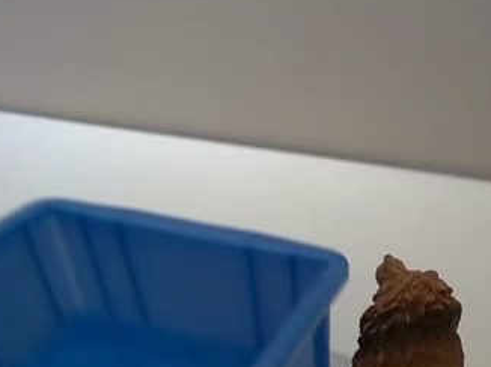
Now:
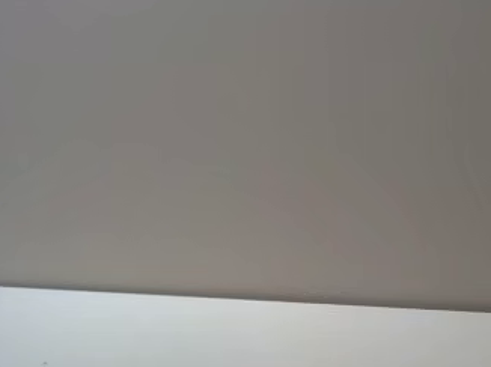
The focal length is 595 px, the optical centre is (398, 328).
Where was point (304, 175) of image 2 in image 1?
[299, 0]
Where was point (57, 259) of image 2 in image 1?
[12, 76]
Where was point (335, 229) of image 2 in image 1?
[327, 69]
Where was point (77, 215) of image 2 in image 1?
[35, 24]
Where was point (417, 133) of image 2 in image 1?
out of view
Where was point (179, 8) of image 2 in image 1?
out of view
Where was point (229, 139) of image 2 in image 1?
out of view
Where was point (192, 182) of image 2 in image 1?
out of view
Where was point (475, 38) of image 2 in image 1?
out of view
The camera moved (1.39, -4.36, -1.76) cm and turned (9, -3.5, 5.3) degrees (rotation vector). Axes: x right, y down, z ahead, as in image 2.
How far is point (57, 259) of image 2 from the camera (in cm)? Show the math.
In image 1: (12, 76)
Lens distortion: too large to triangulate
Estimated depth ≈ 64.9 cm
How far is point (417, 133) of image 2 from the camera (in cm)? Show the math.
In image 1: out of view, so can't triangulate
Estimated depth ≈ 50.5 cm
